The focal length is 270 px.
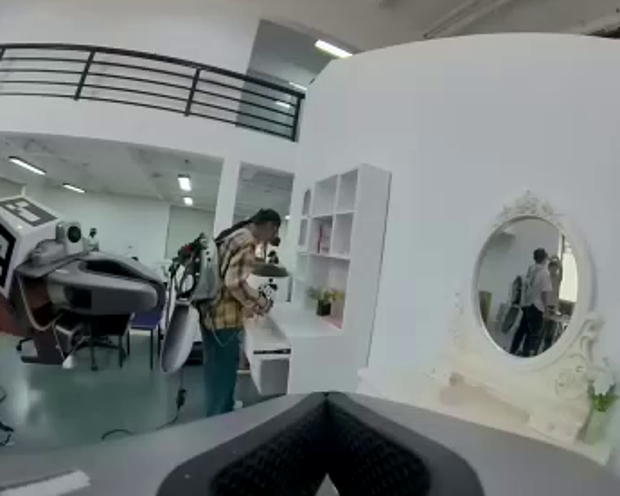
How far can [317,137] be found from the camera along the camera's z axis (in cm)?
350.9

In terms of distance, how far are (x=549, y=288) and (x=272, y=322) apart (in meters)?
1.809

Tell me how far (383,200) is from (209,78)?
396.3 centimetres

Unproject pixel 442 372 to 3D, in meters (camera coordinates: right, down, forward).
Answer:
(0.601, 0.572, 1.085)

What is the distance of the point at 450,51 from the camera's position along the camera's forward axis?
4.675ft

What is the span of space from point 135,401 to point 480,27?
8424 millimetres

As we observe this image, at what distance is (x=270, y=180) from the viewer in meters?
5.188

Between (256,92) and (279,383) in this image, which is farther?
(256,92)

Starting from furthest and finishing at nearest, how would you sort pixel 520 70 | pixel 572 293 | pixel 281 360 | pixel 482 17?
pixel 482 17, pixel 281 360, pixel 520 70, pixel 572 293

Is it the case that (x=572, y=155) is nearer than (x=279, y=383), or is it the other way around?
(x=572, y=155)

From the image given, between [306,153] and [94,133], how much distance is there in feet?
10.769

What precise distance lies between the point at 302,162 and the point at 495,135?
306.9 cm

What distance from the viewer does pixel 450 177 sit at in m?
1.390

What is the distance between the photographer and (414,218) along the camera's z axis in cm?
164.0

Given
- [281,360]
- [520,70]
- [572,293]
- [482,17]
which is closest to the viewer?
[572,293]

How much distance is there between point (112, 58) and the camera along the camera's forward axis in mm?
3399

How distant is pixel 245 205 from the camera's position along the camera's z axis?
22.816 feet

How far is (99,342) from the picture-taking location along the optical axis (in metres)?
2.666

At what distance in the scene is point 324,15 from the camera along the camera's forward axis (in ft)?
14.805

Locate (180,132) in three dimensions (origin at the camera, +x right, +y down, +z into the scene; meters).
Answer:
(-1.962, -1.742, 3.735)

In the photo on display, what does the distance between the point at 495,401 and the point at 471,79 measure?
1.657 m

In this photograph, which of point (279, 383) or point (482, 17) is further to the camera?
point (482, 17)

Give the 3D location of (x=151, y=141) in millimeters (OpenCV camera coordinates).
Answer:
(-2374, -1592, 3629)
